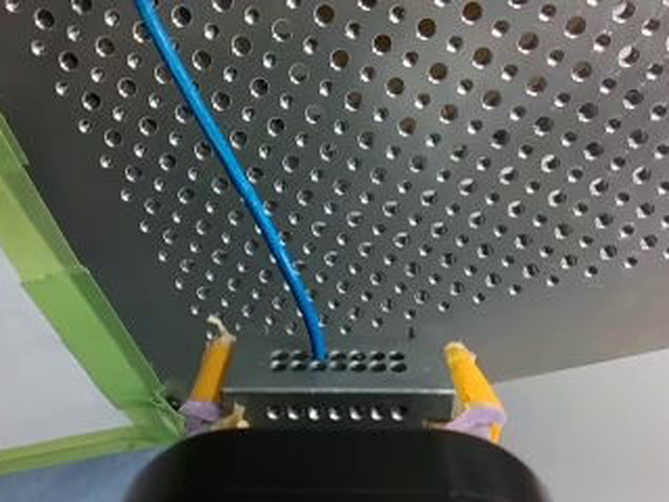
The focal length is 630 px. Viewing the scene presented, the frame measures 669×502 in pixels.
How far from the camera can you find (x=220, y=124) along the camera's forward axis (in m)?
0.306

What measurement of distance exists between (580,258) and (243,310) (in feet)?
0.623

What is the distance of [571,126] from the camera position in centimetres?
29.7

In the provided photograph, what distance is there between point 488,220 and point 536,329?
0.260 ft

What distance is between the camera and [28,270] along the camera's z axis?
1.172 feet

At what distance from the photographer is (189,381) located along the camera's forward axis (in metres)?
0.403

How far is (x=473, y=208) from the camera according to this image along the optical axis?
32.3 cm

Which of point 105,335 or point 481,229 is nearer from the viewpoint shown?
point 481,229

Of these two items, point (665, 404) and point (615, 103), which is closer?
point (615, 103)

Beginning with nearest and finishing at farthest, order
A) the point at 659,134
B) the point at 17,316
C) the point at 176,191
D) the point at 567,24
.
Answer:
the point at 567,24 → the point at 659,134 → the point at 176,191 → the point at 17,316

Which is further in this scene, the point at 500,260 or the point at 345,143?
the point at 500,260

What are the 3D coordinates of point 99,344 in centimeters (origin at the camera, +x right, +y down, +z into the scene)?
(-14.6, 5.8, 38.9)

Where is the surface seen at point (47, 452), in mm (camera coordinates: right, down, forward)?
(-211, 148, 459)

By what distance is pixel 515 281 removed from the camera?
1.130 ft

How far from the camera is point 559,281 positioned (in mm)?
343

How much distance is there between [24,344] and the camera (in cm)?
38.8

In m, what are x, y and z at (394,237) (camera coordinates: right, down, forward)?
(0.032, -0.007, 0.335)

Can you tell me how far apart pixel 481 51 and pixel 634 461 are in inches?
12.21

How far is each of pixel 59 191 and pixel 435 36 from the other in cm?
20.4

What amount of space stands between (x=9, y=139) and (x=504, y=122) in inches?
9.41

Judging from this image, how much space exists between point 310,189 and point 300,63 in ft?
0.208

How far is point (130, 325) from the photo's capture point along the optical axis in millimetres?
380

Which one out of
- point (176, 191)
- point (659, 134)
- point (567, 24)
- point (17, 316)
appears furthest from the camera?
point (17, 316)
